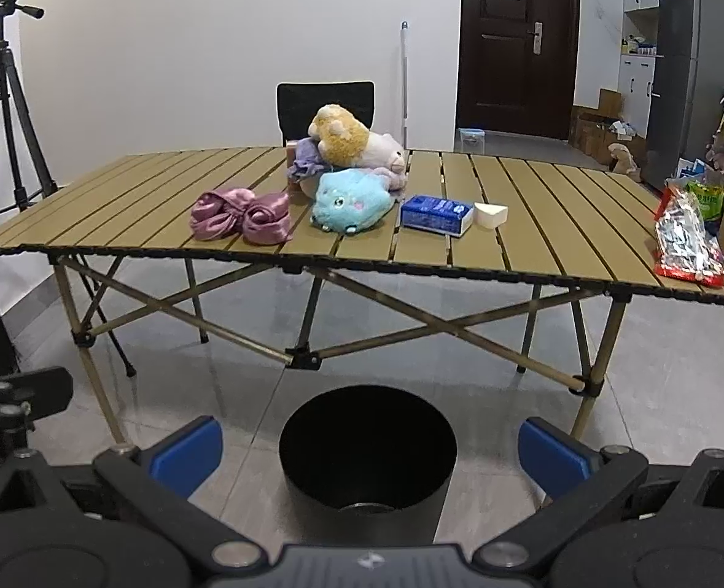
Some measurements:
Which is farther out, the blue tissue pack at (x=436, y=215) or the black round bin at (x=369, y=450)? The black round bin.
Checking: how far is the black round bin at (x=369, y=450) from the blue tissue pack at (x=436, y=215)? 0.364 m.
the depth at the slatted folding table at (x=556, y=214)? 0.591 m.
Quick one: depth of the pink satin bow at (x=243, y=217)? 0.502 m.
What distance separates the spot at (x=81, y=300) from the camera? 1.369 m.
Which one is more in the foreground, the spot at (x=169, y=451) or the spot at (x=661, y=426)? The spot at (x=169, y=451).
